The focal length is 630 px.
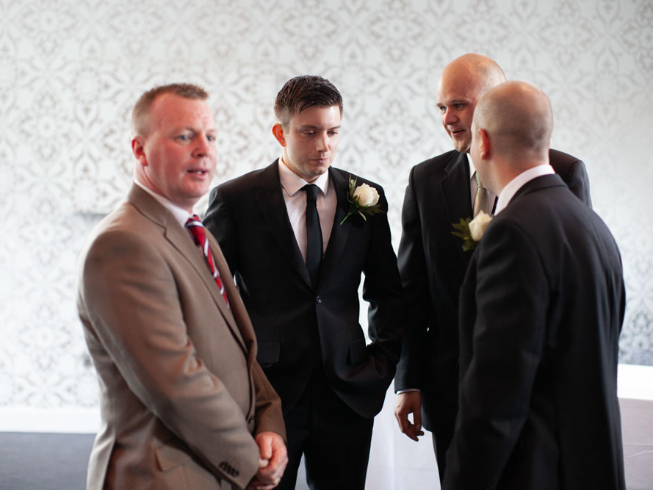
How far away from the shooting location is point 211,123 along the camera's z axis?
5.49 ft

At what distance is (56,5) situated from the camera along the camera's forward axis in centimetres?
446

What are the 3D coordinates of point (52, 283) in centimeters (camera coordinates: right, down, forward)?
(-200, 28, 455)

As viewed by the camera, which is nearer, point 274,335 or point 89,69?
point 274,335

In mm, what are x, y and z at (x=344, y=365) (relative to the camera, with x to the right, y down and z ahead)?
(65, 427, 2242)

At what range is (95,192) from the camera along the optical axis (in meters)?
4.54

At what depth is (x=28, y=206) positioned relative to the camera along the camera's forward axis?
4520mm

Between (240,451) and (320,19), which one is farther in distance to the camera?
(320,19)

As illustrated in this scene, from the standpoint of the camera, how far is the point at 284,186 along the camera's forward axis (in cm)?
232

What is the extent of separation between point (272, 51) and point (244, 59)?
0.70 feet

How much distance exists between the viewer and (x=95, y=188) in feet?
14.9

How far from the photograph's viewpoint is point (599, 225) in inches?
63.7

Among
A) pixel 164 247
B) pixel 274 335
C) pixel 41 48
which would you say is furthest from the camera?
pixel 41 48

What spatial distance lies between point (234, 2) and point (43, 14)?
1.36 meters

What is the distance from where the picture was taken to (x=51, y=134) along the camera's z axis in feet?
14.7

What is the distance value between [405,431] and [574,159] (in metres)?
1.14

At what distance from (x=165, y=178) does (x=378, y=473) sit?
2.00 meters

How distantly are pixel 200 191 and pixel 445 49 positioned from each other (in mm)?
3427

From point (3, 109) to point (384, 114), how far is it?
275 cm

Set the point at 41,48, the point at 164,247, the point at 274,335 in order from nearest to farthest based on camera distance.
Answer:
the point at 164,247
the point at 274,335
the point at 41,48

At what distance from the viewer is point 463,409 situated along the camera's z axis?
1590 mm

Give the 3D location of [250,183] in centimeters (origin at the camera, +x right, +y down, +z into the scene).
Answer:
(-28, -23, 230)

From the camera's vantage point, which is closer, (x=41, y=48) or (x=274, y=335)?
(x=274, y=335)
